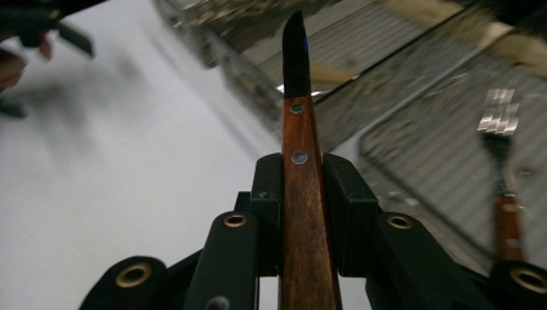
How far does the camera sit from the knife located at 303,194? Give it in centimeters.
8.5
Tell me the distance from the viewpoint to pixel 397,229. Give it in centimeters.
6.6
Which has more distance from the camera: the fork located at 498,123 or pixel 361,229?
fork located at 498,123
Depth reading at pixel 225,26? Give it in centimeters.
31.8
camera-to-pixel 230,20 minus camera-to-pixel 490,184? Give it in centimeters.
9.3
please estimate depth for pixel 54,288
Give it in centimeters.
21.8
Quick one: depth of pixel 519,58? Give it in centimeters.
29.0
